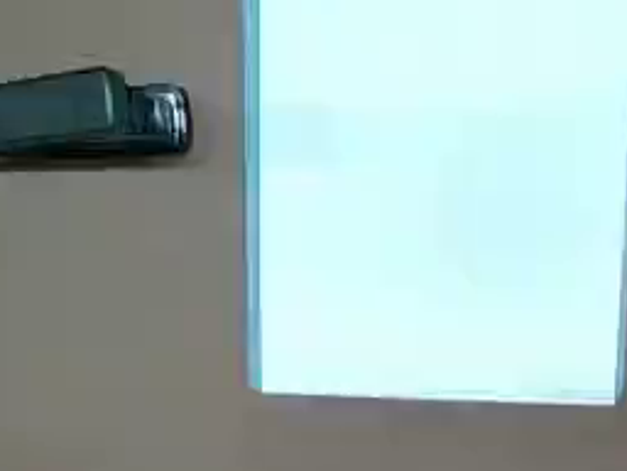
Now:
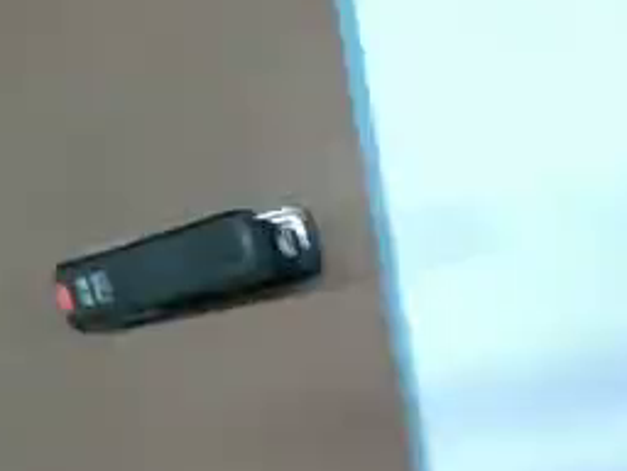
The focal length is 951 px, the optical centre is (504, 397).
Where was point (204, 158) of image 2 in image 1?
[96, 23]
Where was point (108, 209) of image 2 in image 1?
out of view
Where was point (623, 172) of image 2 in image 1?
[476, 109]
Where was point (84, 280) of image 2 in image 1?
out of view
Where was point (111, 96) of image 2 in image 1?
out of view
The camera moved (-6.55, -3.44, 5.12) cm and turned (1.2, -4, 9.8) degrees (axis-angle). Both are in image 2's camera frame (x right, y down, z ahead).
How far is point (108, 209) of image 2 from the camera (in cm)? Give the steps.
Same point in image 1: out of view, so can't triangulate
Estimated depth: about 50.6 cm
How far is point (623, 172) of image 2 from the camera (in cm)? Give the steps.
Same point in image 1: (476, 109)
Lens distortion: small
Corrected for the turn = (476, 109) rotated by (-1.2, 4, -9.8) degrees = (495, 134)
Disparity in x = 495 - 623 = -128 px
Pixels from centre = 495 - 504 = -9 px
Depth = (focal length * move right - pixels from centre * move ahead) / disparity = (951 * (-6.55) - (-9) * 5.12) / (-128) = (-6229.05 - (-46.08)) / (-128) = -6182.97 / (-128) = 48.3 cm
